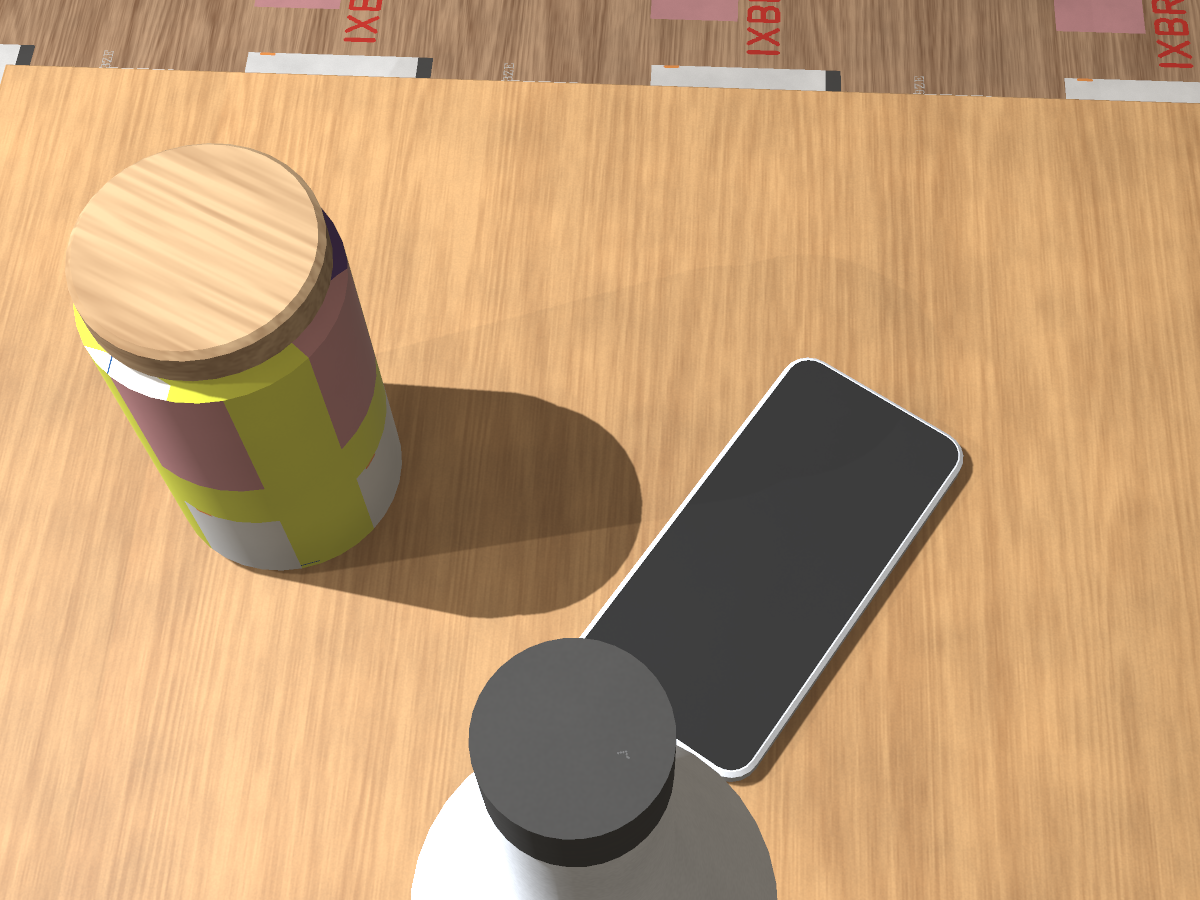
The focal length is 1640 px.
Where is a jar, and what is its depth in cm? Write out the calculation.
Pixel: (238, 351)
Edges: (130, 422), (355, 289)
Size in the image = √((355 - 130)² + (422 - 289)²) = 261 px
True size ≈ 7.8 cm
Depth = focal length · true size / size in the image = 1640 · 7.8 / 261 = 49.0 cm
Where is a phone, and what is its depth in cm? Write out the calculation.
Pixel: (777, 558)
Edges: (687, 497), (856, 621)
Size in the image = √((856 - 687)² + (621 - 497)²) = 210 px
True size ≈ 7.3 cm
Depth = focal length · true size / size in the image = 1640 · 7.3 / 210 = 57.0 cm
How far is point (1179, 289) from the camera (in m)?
0.621
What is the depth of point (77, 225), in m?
0.467
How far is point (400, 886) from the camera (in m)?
0.526
